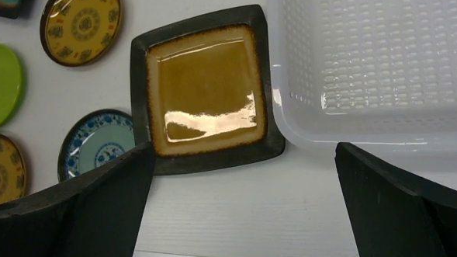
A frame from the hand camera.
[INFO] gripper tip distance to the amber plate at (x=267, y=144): 20.5 cm.
